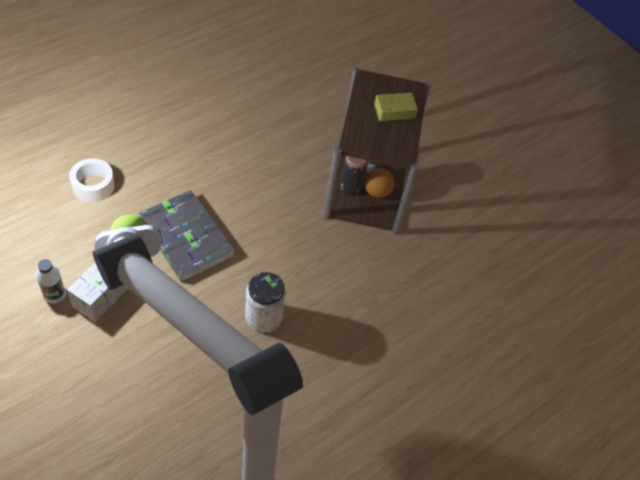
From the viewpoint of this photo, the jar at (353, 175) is 2.04 m away.
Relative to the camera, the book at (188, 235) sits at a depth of 1.97 m.
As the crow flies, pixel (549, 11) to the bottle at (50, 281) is 1.83 m.
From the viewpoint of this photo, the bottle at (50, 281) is 1.79 m away.
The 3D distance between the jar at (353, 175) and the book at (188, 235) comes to 0.44 m.
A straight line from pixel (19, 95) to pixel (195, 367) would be 0.97 m long.
